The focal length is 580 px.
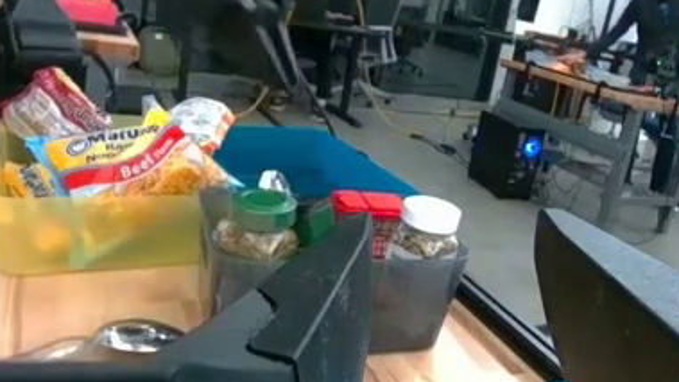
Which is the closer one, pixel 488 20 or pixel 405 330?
pixel 405 330

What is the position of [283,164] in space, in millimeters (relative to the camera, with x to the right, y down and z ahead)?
(-72, -38, 798)

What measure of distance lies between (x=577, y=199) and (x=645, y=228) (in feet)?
1.434

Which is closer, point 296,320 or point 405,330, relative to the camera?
point 296,320

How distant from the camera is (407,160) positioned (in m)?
4.099

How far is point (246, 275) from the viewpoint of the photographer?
39.5 centimetres

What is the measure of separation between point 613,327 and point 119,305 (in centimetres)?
44.6

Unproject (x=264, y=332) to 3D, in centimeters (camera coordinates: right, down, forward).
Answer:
(-0.8, 1.5, 6.5)

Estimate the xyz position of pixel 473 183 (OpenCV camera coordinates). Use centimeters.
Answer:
(89.7, -5.0, 379.0)

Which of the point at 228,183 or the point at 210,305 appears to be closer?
the point at 210,305

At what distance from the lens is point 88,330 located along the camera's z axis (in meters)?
0.433

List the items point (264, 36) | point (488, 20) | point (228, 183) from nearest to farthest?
point (264, 36) → point (228, 183) → point (488, 20)

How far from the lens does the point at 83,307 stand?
458 millimetres

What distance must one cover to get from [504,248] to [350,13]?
222.7 centimetres

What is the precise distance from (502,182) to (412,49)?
2124 mm

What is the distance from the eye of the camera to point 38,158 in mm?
518

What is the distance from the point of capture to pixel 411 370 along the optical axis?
434 millimetres

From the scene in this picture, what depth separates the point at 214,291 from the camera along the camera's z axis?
1.354 ft

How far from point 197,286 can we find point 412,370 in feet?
0.633

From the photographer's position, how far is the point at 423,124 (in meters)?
5.045

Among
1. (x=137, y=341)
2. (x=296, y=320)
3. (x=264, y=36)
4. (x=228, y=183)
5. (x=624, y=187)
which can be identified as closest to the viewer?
(x=296, y=320)

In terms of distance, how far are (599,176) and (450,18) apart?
242.6 centimetres

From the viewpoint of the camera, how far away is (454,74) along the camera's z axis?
17.775 feet
